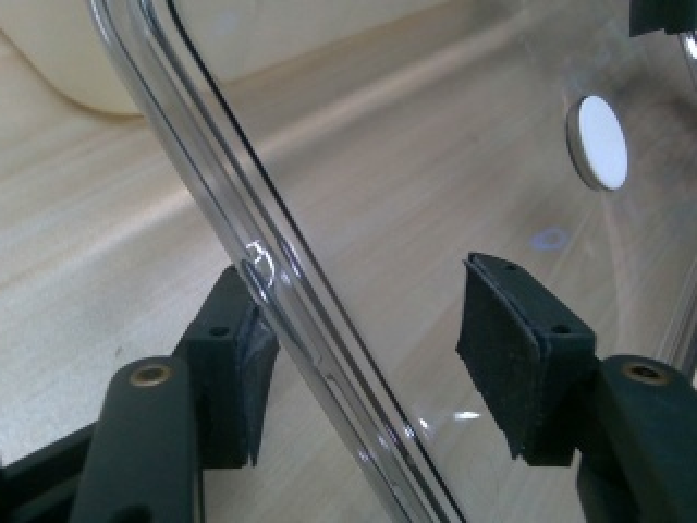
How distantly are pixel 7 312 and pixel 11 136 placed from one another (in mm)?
56

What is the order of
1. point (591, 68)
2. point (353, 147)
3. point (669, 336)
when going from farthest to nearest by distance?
point (591, 68) → point (669, 336) → point (353, 147)

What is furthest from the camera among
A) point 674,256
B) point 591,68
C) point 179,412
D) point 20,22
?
point 591,68

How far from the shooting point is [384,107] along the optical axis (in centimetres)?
20.9

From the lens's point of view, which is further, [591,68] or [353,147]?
[591,68]

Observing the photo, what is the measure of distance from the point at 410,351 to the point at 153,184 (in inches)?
3.81

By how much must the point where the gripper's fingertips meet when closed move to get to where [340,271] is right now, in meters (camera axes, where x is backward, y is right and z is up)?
(-0.044, -0.007, 0.004)

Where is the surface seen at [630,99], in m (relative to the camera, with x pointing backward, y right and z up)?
(-0.316, 0.184, 0.106)

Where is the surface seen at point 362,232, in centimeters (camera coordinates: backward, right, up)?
(-16.9, 0.5, 1.0)

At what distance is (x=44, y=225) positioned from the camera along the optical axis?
12.5 cm

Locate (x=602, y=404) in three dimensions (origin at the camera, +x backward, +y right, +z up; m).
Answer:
(-0.067, 0.035, -0.020)

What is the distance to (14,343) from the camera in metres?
0.109

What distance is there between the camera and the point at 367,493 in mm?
121

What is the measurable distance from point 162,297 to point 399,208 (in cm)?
9.4

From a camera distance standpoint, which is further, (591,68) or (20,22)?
(591,68)

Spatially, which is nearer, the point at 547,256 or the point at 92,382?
the point at 92,382

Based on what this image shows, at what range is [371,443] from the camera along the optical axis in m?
0.113

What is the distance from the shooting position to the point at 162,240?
13.7 centimetres

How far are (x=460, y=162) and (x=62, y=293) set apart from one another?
163 mm

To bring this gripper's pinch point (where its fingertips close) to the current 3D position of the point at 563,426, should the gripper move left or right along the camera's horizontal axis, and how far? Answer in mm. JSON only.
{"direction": "right", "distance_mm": 30}

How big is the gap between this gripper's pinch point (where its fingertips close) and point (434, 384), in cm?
5.4

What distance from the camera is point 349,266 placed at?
0.160 m

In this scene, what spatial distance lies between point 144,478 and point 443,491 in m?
0.090

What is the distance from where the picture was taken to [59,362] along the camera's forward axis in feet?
0.365

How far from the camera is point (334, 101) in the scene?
0.645 ft

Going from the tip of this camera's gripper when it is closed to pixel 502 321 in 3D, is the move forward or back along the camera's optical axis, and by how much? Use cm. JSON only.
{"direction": "back", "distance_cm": 3.0}
